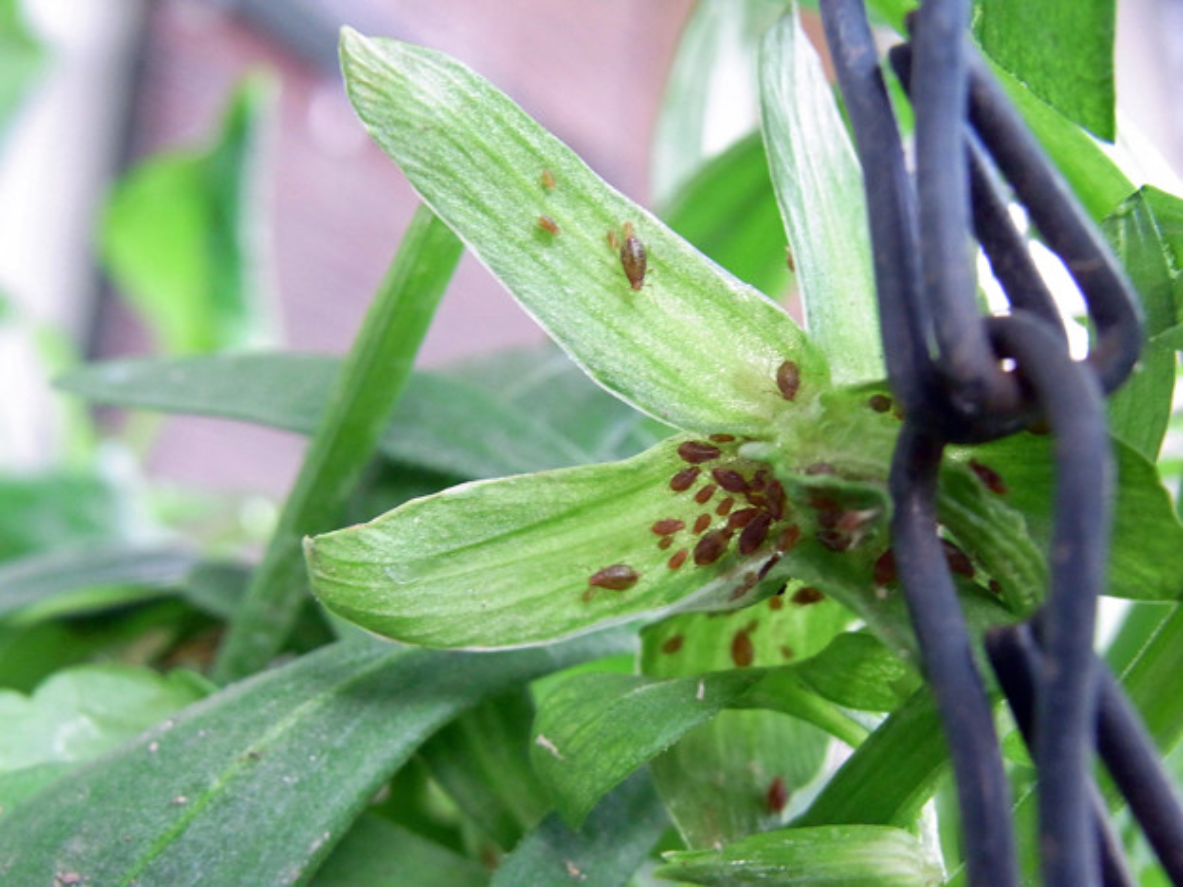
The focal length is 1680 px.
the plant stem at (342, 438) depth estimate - 11.5 centimetres
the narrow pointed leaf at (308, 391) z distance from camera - 12.5 centimetres
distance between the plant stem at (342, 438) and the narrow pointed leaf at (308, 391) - 1.2 centimetres
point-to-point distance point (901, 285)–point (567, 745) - 3.2 centimetres
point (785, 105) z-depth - 9.7 centimetres
